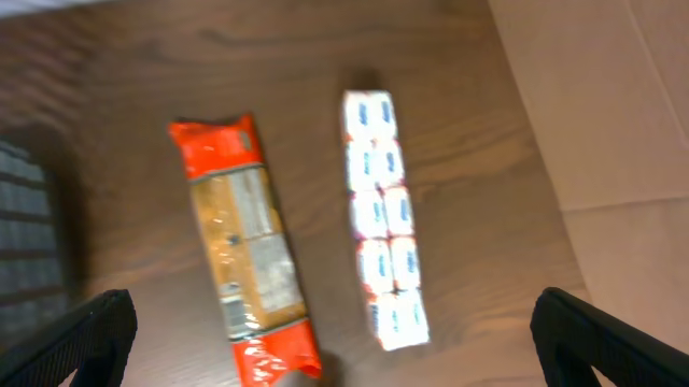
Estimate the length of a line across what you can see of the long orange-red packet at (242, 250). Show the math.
Actual size ~ 8.9 cm
Endpoints: (208, 260), (286, 238)
Apparent size = sqrt((286 - 208)**2 + (260 - 238)**2) = 81 px
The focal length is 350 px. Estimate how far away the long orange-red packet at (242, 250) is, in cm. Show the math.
Depth = focal length * actual size / apparent size = 350 * 8.9 / 81 = 38.5 cm
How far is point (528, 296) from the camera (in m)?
0.440
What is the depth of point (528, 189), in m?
0.457
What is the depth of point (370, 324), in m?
0.418
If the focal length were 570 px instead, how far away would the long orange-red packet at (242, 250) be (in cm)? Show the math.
Depth = focal length * actual size / apparent size = 570 * 8.9 / 81 = 62.6 cm
